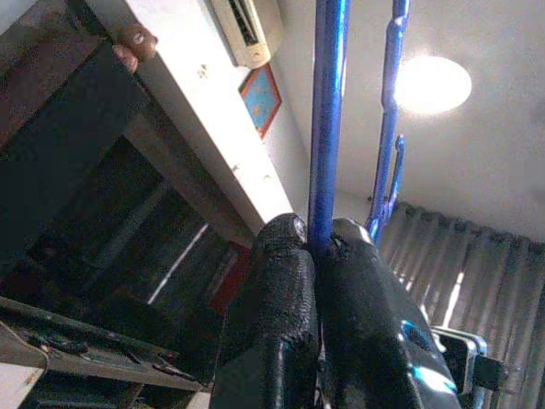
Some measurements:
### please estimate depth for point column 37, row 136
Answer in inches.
roughly 36.2 inches

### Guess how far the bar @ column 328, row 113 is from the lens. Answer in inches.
roughly 2.9 inches

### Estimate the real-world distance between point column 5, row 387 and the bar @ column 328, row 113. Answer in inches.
roughly 49.5 inches

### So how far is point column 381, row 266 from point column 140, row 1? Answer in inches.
roughly 53.8 inches

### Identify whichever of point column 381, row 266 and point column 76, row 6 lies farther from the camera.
point column 76, row 6

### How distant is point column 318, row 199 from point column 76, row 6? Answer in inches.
roughly 55.0 inches

